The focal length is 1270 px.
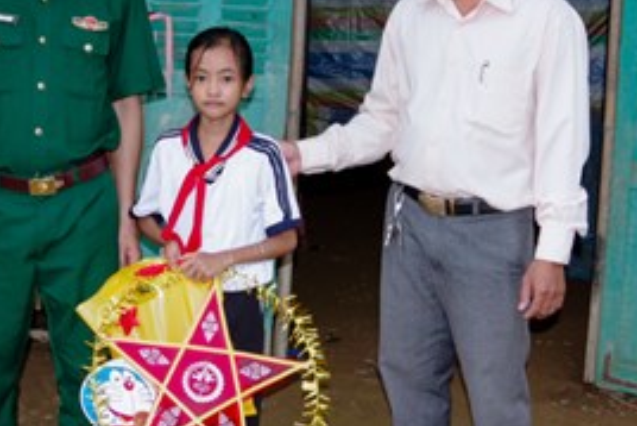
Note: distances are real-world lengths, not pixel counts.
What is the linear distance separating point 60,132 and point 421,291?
105cm

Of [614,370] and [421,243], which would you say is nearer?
[421,243]

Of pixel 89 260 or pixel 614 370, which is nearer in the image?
pixel 89 260

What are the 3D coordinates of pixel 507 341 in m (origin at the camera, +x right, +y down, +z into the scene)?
(0.48, 0.33, 3.30)

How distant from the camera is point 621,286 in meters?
5.13

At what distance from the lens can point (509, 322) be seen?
3294 mm

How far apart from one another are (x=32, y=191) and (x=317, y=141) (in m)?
0.80

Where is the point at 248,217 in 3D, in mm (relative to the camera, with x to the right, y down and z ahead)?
(-180, 12, 3259)

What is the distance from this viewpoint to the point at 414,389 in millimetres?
3533

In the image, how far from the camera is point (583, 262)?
7.15 meters

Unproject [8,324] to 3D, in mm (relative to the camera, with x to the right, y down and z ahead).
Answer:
(-813, 292, 3318)

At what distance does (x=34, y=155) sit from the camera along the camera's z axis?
321cm

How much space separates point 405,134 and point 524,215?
0.38 metres

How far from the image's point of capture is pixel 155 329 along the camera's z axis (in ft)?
10.3

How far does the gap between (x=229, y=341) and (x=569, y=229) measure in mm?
887

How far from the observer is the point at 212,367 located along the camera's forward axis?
3.11 metres

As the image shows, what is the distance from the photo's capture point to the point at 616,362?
5.18 m

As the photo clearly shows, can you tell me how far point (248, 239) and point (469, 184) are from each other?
58 cm

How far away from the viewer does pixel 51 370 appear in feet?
16.8

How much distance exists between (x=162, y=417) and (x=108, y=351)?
8.5 inches
